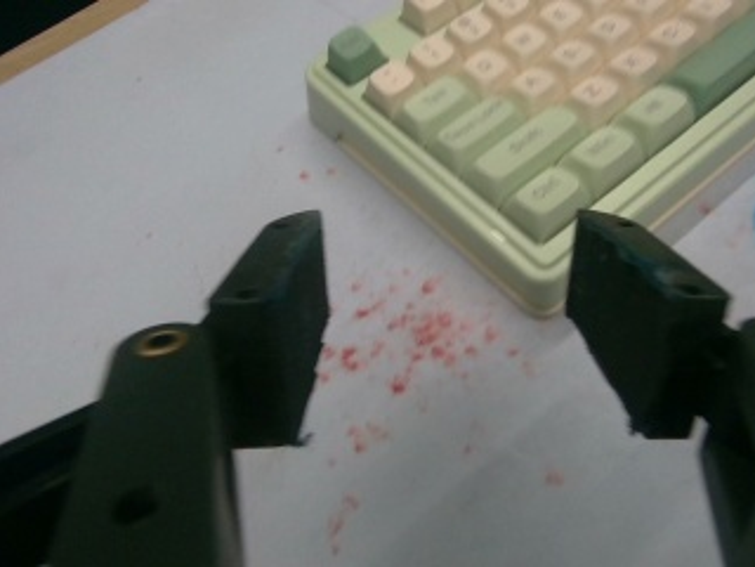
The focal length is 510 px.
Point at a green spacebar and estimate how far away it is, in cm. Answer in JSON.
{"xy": [711, 74], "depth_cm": 16.4}
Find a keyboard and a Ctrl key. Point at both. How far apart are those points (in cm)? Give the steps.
Keyboard: pixel (524, 112), depth: about 17.6 cm
Ctrl key: pixel (357, 57), depth: about 19.4 cm
Gap across the image: about 6.6 cm
Depth gap = 19.4 - 17.6 = 1.8 cm
Distance = sqrt(gap across the image^2 + depth gap^2) = sqrt(6.6^2 + 1.8^2) = 6.8 cm
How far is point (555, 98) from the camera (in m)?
0.18
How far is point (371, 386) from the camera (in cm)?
16.2
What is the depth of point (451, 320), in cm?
16.8
